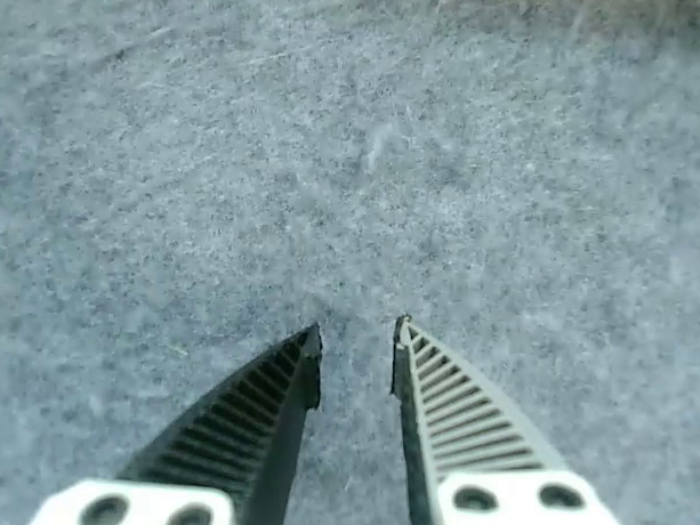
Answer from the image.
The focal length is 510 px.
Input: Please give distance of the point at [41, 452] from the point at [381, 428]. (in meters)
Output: 0.092 meters
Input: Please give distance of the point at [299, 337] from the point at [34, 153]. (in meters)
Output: 0.104 meters
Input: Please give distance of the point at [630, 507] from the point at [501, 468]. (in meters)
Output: 0.068 meters
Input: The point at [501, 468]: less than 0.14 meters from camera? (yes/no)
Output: yes
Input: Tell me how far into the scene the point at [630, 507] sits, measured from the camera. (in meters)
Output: 0.126 meters
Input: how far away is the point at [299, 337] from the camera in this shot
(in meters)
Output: 0.127 meters
